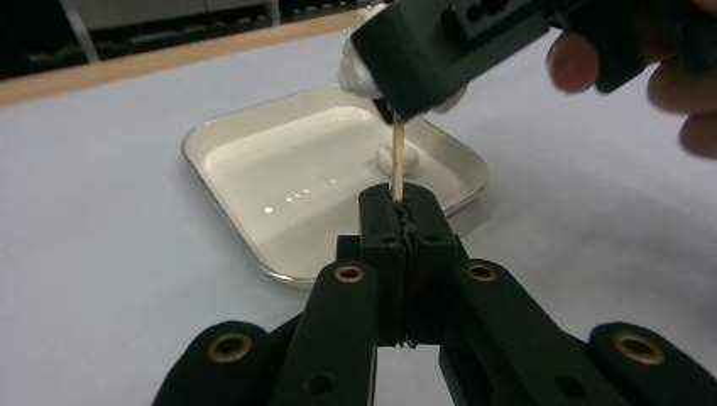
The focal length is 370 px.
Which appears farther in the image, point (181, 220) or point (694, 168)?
point (694, 168)

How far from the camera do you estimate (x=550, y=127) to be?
296 millimetres

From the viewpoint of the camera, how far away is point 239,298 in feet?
0.565

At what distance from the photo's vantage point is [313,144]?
0.845ft

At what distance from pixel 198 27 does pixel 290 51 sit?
1.826m

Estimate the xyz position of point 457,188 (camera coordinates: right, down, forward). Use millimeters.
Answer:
(64, -9, 232)

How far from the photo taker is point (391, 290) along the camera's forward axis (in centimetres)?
7.8

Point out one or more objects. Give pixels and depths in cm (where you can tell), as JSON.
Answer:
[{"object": "thin wooden skewer", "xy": [398, 156]}, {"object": "tray", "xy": [246, 246], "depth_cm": 17.2}]

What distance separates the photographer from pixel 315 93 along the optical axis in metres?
0.277

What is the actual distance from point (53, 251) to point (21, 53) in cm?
148.3

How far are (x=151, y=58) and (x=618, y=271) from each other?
1.473 ft

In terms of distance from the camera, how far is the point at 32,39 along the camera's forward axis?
1.345 m

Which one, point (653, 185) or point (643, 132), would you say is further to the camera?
point (643, 132)

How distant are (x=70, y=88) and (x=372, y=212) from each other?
1.221 feet

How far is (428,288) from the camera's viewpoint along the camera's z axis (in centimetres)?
7.8

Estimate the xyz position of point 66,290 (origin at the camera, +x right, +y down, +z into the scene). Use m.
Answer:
(-0.136, 0.041, 0.170)

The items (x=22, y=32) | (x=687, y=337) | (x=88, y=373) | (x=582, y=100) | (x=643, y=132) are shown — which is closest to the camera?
(x=88, y=373)

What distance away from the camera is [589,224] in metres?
0.221
